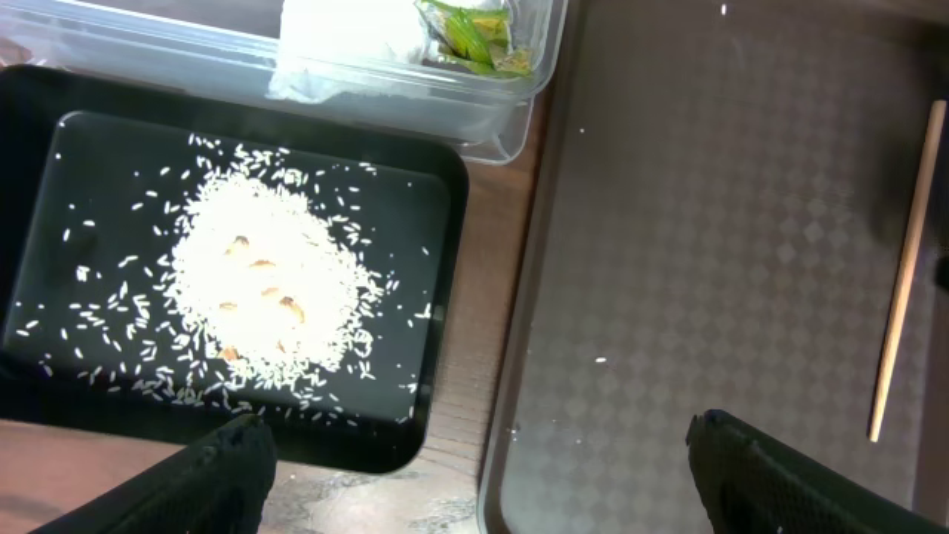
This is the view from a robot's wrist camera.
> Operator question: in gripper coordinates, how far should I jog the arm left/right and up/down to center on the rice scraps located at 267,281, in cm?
13.1 cm left, 6.7 cm down
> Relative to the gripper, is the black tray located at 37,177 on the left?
Yes
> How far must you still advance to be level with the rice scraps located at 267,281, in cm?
Roughly 19.4 cm
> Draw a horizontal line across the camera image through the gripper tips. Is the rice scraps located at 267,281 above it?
Yes
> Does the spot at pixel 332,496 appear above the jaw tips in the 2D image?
No
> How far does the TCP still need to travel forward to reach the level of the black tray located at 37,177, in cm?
Roughly 21.7 cm
